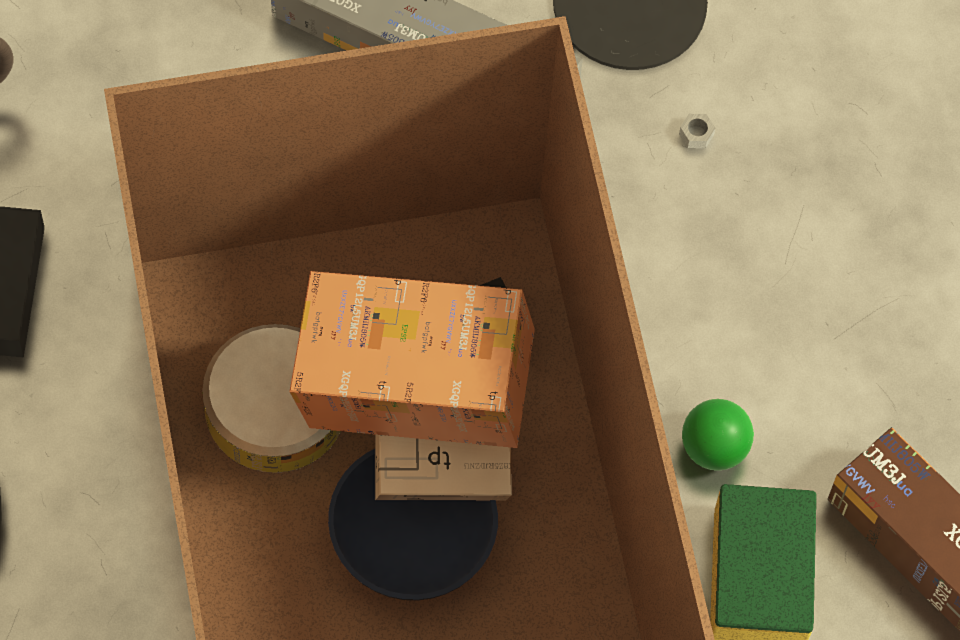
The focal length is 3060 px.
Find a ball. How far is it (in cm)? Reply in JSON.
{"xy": [717, 434], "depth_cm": 180.7}
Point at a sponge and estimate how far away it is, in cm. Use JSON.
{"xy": [763, 563], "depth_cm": 177.8}
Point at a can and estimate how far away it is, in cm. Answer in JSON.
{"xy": [260, 402], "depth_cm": 181.0}
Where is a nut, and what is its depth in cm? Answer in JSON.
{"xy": [699, 122], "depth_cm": 193.3}
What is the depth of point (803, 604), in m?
1.768
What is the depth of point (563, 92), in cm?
173.9
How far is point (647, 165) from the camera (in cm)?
192.5
